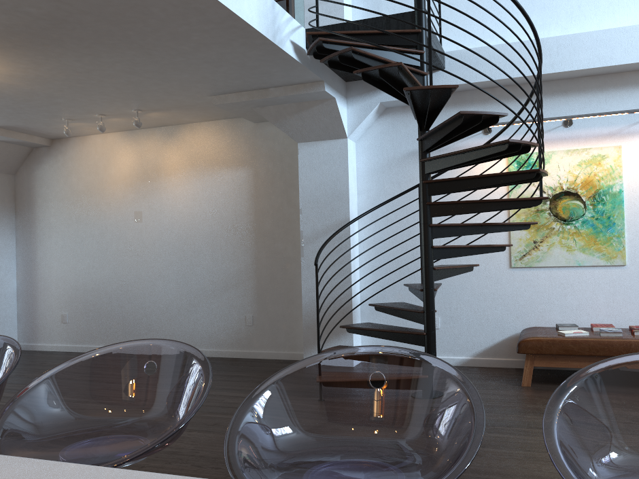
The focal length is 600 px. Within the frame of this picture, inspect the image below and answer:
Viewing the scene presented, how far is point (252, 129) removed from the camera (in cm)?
747

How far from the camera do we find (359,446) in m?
1.37

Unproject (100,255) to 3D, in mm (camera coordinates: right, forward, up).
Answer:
(-2987, 8263, -223)

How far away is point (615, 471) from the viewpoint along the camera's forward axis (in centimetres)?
116

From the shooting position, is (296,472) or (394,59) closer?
(296,472)

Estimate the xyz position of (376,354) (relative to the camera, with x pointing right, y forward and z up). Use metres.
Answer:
(0.14, 1.44, -0.27)

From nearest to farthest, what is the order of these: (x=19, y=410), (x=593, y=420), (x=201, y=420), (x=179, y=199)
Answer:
(x=593, y=420), (x=19, y=410), (x=201, y=420), (x=179, y=199)

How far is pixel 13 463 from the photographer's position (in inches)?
44.8

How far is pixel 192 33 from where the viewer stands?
4.70 meters

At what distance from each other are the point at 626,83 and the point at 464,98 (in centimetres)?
159

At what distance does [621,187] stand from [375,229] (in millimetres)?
2570

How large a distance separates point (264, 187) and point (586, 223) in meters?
3.65

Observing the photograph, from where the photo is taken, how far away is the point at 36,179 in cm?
868

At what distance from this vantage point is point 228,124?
7.59 meters

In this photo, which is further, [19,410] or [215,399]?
[215,399]

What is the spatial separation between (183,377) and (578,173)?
5547 millimetres

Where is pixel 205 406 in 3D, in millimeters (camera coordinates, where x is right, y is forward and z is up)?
(-955, 5050, -1403)

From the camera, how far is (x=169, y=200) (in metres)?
7.89

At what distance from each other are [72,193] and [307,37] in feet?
15.6

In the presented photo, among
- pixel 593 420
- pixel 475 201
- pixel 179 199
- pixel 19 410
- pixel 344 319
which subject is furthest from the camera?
pixel 179 199

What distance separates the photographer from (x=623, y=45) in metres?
5.76

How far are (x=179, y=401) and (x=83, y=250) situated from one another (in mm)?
7374

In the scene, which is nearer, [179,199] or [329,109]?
[329,109]
